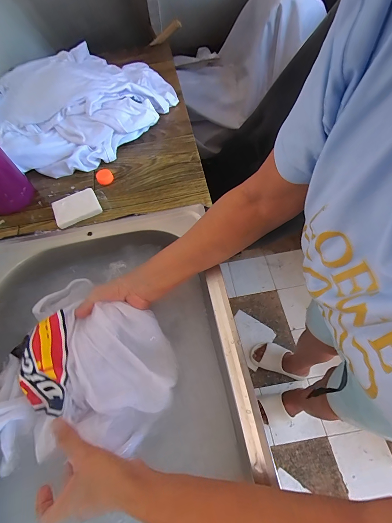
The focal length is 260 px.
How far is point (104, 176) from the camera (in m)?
0.515
